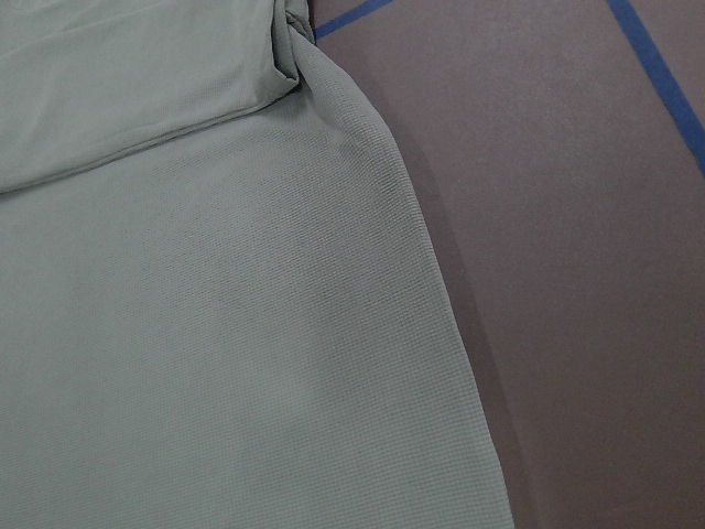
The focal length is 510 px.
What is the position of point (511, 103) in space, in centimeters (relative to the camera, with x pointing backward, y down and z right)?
(-28.2, -8.9, 8.7)

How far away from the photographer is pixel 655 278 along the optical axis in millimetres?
231

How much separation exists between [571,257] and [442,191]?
2.99 inches

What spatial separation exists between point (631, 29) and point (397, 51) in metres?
0.131

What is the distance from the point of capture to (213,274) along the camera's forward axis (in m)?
0.321

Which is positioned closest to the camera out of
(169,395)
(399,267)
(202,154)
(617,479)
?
(617,479)

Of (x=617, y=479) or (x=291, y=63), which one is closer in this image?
(x=617, y=479)

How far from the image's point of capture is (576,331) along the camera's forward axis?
0.237 metres

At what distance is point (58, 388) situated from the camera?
33.9 centimetres

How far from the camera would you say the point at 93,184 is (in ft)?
1.273

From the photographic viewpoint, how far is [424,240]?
0.273 metres

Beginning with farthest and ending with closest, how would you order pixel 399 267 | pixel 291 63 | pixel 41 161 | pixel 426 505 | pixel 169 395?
pixel 41 161, pixel 291 63, pixel 169 395, pixel 399 267, pixel 426 505

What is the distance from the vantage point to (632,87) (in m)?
0.260

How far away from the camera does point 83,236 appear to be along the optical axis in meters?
0.374

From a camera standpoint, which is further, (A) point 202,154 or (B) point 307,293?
(A) point 202,154

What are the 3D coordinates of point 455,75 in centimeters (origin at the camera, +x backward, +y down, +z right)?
(-30.0, -11.0, 6.0)

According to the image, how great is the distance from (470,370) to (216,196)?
20.1 cm

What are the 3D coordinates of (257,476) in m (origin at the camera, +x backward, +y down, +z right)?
(-0.272, 0.114, -0.052)

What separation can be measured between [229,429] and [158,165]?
0.196 meters

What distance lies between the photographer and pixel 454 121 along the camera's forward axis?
292 millimetres

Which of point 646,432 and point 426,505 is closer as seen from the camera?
point 646,432

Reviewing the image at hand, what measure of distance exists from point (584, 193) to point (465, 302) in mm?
80

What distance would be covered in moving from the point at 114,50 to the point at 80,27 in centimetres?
6.6
